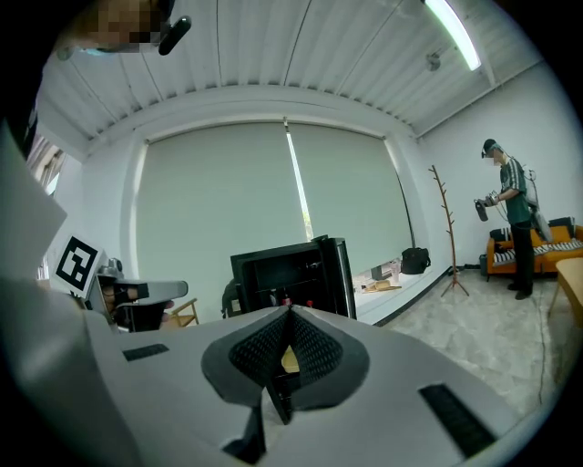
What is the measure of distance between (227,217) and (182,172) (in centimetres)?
69.5

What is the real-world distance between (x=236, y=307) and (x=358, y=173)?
1954 millimetres

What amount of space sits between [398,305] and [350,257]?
0.844 m

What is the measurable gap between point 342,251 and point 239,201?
982 mm

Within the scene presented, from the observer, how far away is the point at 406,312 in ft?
4.079

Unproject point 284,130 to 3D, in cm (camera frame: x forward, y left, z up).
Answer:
(140.0, 9.3, 123.2)

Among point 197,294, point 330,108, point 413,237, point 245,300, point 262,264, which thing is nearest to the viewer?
point 245,300

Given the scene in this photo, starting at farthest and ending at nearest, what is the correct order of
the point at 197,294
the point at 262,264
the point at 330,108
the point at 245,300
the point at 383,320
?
the point at 330,108 > the point at 383,320 > the point at 197,294 > the point at 262,264 > the point at 245,300

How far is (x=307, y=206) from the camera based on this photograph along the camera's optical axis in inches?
53.09

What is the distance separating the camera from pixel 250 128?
1.304 metres

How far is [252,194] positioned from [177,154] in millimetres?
992

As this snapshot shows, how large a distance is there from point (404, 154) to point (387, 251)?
1624mm

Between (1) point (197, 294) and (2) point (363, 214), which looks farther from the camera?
(2) point (363, 214)

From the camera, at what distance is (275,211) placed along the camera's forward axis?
1274 mm

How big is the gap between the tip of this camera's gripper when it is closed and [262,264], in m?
0.716

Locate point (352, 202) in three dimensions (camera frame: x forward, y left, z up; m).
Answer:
(1.499, -0.702, 0.383)

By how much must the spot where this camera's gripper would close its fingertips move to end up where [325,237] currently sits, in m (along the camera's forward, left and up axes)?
(0.411, -0.134, 0.043)

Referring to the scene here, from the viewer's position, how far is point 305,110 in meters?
1.348

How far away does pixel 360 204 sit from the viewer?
59.95 inches

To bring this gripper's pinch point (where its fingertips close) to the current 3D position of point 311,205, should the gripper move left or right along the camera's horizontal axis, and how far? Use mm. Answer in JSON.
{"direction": "right", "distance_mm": 194}

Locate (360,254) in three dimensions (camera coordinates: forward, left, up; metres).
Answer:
(1.439, -0.758, -0.223)

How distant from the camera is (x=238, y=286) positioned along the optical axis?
0.477m

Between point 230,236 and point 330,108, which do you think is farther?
point 330,108

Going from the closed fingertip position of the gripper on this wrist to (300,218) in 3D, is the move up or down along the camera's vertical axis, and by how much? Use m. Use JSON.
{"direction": "up", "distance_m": 0.213}

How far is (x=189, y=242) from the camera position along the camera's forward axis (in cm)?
105.8

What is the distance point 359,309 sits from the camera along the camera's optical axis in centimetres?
111.5
